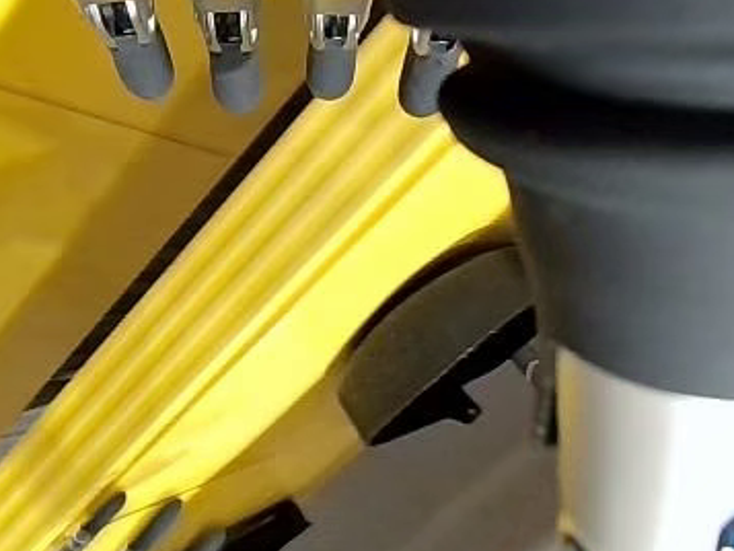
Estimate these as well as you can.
I want to know how far the spot at pixel 599,463 is from the camera. Roughly is fine.
3 inches
depth of the spot at pixel 147,319
Roughly is fine.
10 inches
From the camera's viewpoint, is the spot at pixel 307,301 closer in than the spot at pixel 586,416? Answer yes or no.
no
Estimate the distance from the camera to the spot at pixel 313,239. Roughly is fine.
8 inches
Identify whichever of the spot at pixel 25,27 and the spot at pixel 519,179 lies farther from the camera.
the spot at pixel 25,27
